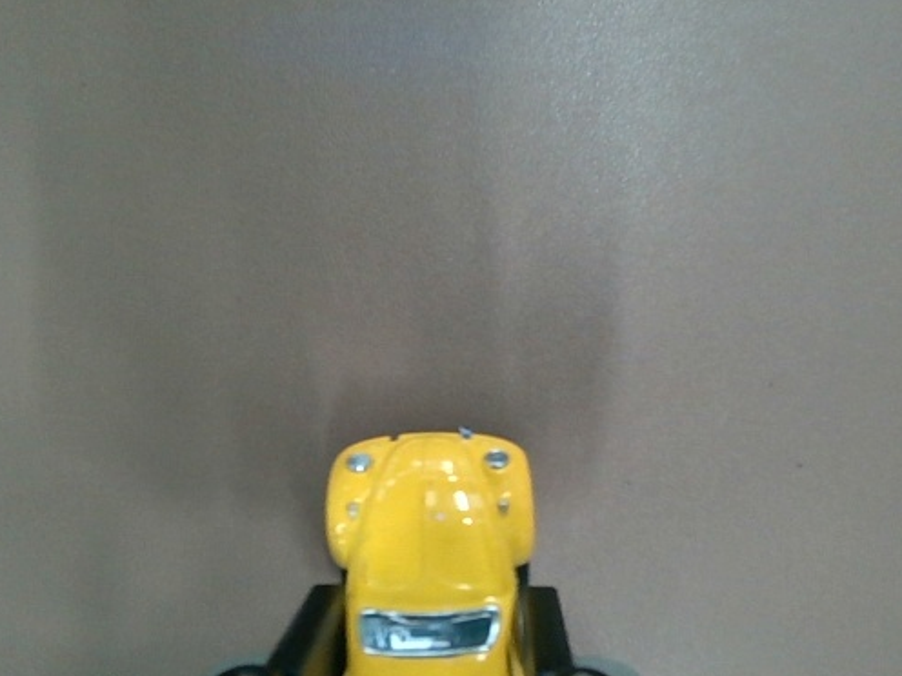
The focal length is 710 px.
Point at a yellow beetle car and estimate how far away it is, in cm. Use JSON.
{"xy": [431, 511], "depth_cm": 14.6}
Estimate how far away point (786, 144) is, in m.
0.17
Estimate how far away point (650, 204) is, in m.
0.17
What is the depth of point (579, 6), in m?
0.17
